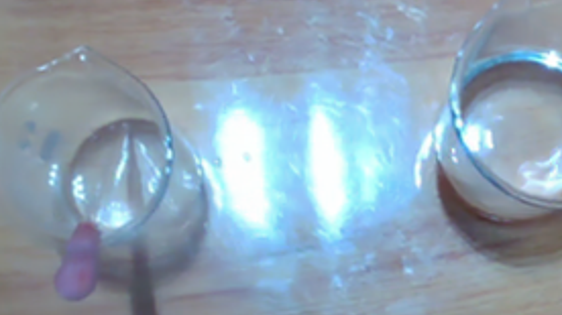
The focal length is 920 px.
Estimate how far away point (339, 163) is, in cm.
43.1
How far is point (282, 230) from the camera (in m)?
0.43
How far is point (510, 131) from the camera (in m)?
0.43
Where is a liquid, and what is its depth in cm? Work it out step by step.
Position in the image: (121, 159)
Opposite edges: (115, 122), (115, 228)
Span in pixels = 228 - 122 = 106 px
Physical span ≈ 5.0 cm
Distance = focal length × physical span / span in pixels = 920 × 5.0 / 106 = 43.4 cm
